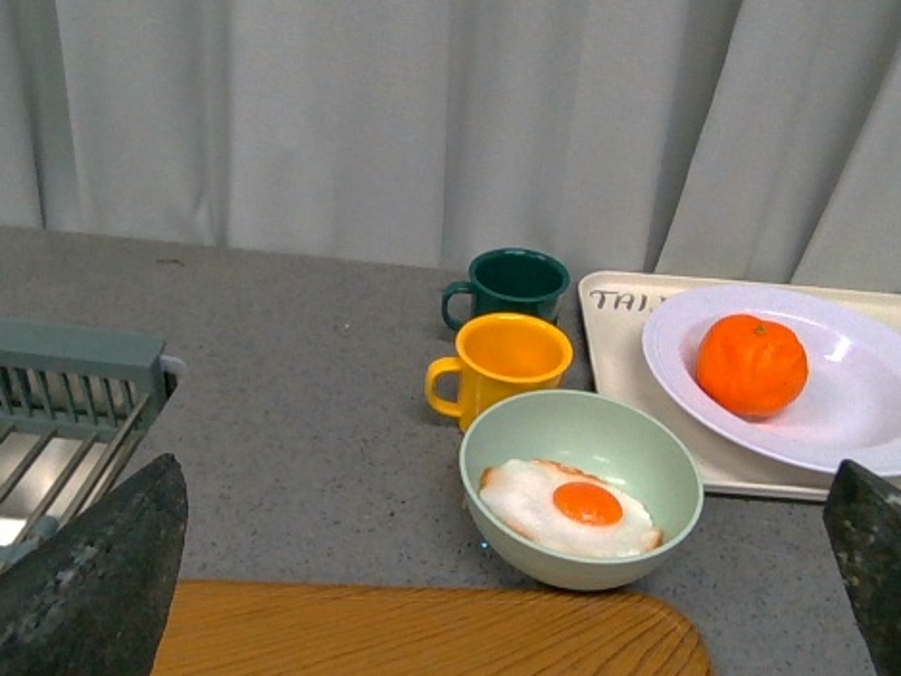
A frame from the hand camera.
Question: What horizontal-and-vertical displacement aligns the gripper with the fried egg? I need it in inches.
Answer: 2.5 in to the right, then 9.2 in down.

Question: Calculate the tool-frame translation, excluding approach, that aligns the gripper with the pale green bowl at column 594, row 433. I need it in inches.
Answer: 3.7 in to the right, then 8.7 in down.

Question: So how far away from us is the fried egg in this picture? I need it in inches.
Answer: 17.2 in.

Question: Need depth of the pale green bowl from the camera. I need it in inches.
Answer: 18.9 in.

